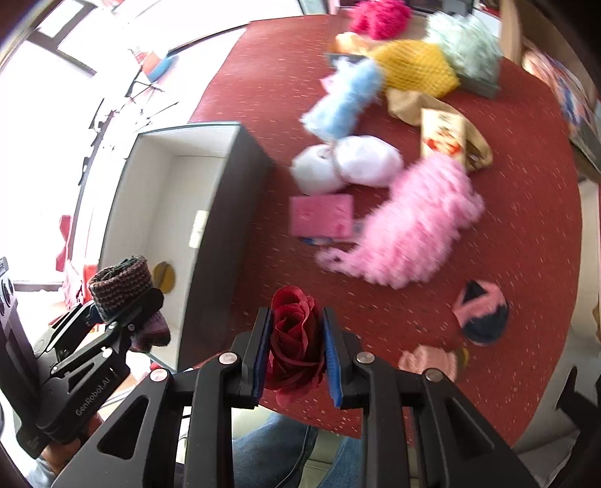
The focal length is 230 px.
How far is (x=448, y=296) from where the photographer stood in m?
0.22

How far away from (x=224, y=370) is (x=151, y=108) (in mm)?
1877

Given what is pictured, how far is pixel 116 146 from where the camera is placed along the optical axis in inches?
41.51

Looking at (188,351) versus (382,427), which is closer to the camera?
(382,427)

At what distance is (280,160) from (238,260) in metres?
0.14

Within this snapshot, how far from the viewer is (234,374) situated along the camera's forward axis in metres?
0.07

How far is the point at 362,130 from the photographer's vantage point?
27.0 cm

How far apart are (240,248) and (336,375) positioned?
22.8 centimetres

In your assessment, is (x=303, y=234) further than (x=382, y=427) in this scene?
Yes

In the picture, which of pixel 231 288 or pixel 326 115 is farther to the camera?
pixel 231 288

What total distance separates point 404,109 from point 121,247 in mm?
441

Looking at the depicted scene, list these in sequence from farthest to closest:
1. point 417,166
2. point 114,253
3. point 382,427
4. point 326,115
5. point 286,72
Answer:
point 286,72, point 114,253, point 326,115, point 417,166, point 382,427

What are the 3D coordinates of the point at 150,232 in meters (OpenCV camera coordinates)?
(-0.257, -0.023, 0.337)

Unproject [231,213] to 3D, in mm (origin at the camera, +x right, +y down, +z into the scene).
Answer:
(-73, -33, 238)

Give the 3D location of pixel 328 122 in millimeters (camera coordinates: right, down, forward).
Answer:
(34, -143, 243)

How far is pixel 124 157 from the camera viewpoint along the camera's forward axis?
114.2cm

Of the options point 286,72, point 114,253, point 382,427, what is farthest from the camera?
point 286,72

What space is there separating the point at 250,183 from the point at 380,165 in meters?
0.14

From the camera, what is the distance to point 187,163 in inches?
13.17

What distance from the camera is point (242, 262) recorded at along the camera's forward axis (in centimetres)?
28.9

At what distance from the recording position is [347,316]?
25.0 cm

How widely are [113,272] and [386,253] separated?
22.3 cm

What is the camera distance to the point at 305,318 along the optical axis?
106mm
